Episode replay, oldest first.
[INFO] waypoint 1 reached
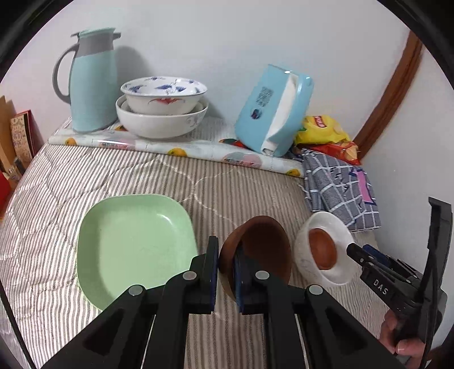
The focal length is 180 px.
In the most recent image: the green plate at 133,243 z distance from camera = 190 mm
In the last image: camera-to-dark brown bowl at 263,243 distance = 139 mm
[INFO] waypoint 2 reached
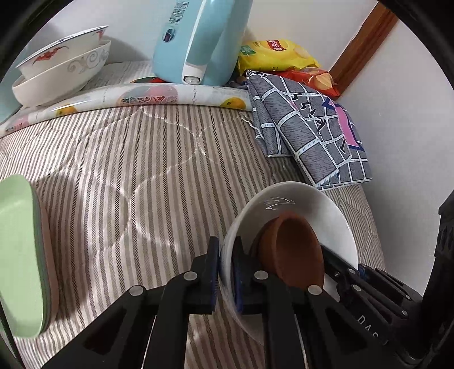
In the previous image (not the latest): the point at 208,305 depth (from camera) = 65 mm
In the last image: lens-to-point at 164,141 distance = 181 mm
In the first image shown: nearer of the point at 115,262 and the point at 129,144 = the point at 115,262
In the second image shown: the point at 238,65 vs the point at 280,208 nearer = the point at 280,208
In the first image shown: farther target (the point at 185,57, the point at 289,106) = the point at 185,57
